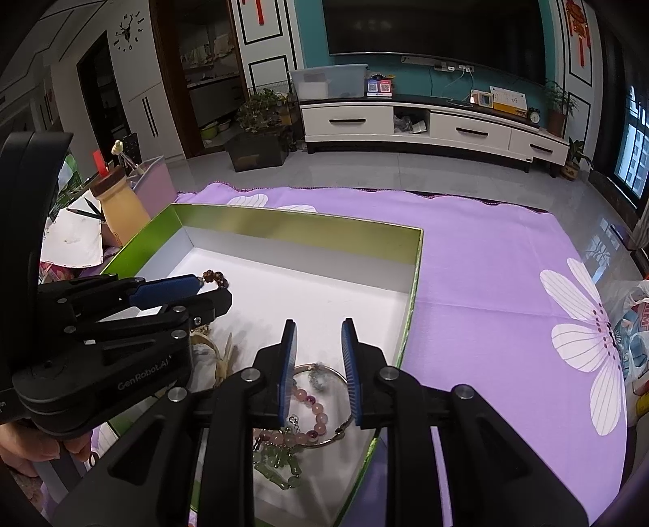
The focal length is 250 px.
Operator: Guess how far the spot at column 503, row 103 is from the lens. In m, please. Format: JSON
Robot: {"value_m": 1.18}
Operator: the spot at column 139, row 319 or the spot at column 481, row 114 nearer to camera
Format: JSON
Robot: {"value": "spot at column 139, row 319"}
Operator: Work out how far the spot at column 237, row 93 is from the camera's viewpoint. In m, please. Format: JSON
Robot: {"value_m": 2.88}
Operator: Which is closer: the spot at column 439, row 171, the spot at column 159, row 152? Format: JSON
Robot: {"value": "spot at column 439, row 171"}
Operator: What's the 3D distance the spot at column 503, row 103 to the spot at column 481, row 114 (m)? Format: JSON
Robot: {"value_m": 0.41}
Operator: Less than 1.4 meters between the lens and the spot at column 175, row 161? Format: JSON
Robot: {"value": false}
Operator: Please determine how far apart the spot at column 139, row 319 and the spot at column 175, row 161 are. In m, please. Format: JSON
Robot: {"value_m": 2.91}
